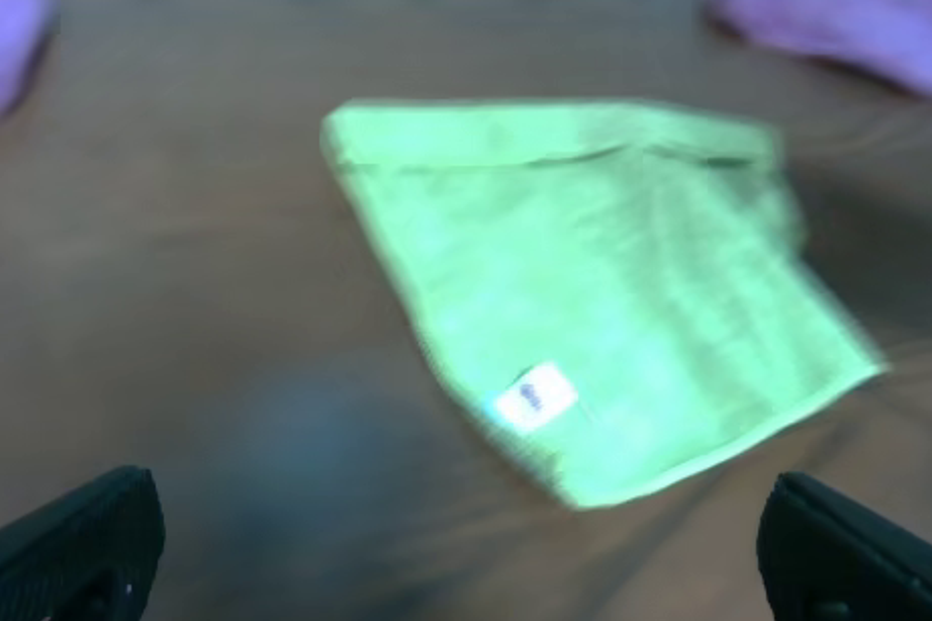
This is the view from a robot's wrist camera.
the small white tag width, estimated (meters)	0.021
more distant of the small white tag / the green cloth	green cloth
